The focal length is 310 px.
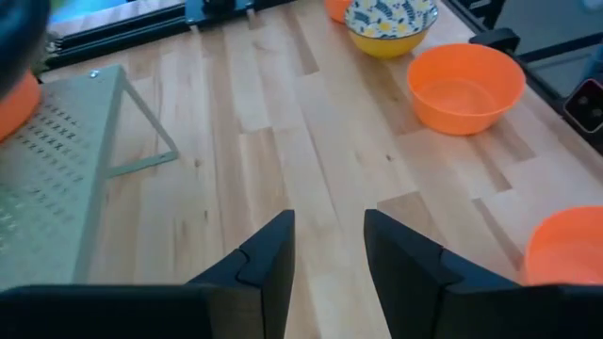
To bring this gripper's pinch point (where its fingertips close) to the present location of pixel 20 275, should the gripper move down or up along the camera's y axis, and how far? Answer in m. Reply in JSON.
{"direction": "down", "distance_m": 0.042}

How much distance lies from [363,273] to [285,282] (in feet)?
0.701

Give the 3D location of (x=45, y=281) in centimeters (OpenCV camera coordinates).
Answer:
(-15.0, 6.3, 17.6)

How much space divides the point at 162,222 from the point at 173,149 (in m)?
0.099

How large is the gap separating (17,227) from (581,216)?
1.366 feet

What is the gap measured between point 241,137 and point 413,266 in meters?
0.348

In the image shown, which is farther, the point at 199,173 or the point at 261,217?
the point at 199,173

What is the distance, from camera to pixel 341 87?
16.41 inches

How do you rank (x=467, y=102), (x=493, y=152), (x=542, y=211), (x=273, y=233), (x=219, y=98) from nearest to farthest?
(x=273, y=233)
(x=542, y=211)
(x=493, y=152)
(x=467, y=102)
(x=219, y=98)

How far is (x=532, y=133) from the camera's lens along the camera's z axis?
333mm

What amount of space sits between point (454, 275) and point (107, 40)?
0.687m

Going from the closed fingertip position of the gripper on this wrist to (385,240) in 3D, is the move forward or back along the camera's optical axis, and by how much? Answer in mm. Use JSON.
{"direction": "back", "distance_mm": 25}

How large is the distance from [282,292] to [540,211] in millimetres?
308

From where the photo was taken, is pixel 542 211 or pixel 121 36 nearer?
pixel 542 211

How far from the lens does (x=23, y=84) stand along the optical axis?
25.4cm

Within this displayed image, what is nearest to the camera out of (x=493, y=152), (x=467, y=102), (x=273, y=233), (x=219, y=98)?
(x=273, y=233)

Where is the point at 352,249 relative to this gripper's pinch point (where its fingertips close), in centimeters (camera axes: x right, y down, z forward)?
(3.7, 5.5, 18.4)

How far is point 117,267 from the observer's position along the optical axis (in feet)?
1.052

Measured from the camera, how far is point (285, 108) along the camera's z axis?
411mm

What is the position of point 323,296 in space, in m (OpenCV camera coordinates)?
(0.018, 0.111, 0.274)

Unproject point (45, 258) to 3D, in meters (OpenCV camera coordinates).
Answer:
(-0.157, 0.052, 0.184)

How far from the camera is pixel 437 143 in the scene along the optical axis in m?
0.344

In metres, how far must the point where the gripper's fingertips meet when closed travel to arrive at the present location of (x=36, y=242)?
0.199

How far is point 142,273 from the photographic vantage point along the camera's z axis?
0.313 meters

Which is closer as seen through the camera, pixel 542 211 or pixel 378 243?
pixel 378 243

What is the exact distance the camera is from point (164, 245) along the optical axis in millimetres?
328

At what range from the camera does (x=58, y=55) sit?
55.3 centimetres
